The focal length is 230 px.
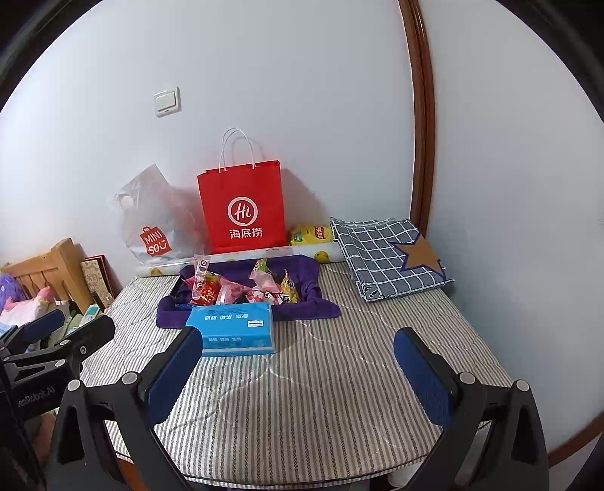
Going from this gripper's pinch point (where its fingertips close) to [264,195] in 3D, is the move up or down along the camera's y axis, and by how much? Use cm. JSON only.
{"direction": "up", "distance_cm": 21.2}

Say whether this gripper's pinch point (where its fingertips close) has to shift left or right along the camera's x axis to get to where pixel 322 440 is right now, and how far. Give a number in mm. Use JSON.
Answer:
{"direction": "right", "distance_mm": 31}

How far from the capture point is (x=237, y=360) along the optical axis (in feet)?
1.22

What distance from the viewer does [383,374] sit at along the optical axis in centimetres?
32.7

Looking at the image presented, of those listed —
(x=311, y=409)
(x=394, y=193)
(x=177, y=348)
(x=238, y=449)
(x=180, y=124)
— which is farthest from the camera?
(x=394, y=193)

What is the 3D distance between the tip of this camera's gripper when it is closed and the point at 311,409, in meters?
0.23

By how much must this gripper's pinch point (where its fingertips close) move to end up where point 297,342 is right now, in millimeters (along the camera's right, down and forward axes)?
(-3, 109, 278)

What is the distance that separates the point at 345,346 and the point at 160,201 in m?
0.58

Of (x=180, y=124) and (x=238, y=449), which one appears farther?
(x=180, y=124)

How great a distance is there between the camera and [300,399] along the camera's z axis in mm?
301

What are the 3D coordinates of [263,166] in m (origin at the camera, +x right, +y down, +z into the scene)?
(-0.089, -0.245, 0.553)

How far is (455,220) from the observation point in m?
0.56

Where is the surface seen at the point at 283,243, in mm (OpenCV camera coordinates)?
(-44, -54, 665)

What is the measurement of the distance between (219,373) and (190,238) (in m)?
0.43

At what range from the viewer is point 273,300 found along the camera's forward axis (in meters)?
0.46

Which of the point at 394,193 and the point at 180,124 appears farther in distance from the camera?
the point at 394,193

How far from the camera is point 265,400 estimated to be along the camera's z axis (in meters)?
0.30

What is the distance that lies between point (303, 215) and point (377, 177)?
277 millimetres

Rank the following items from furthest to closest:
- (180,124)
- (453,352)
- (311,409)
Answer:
(180,124)
(453,352)
(311,409)

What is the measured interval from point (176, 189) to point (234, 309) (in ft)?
1.64

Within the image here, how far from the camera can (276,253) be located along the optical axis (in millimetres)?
629

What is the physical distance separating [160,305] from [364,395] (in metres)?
0.44

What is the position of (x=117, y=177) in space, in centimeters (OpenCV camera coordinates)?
(-64.2, -30.2, 59.8)

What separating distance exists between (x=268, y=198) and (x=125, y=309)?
49.5cm

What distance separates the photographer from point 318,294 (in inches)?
19.27

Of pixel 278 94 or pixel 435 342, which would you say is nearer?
pixel 435 342

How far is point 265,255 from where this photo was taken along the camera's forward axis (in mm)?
623
